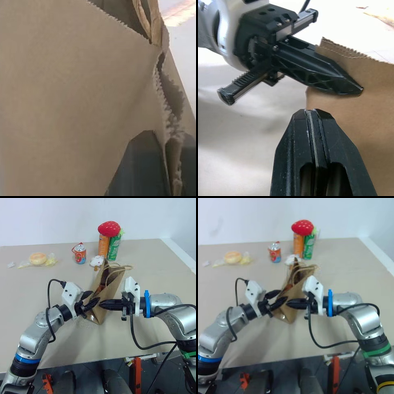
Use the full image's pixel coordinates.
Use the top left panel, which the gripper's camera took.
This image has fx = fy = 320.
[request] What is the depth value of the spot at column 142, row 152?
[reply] 2.8 inches
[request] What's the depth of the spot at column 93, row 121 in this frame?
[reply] 4.6 inches
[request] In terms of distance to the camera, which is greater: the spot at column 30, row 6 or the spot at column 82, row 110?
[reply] the spot at column 30, row 6
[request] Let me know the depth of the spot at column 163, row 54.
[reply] 3.8 inches
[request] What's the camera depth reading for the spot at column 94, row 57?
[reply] 4.6 inches
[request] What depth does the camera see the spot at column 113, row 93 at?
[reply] 4.3 inches
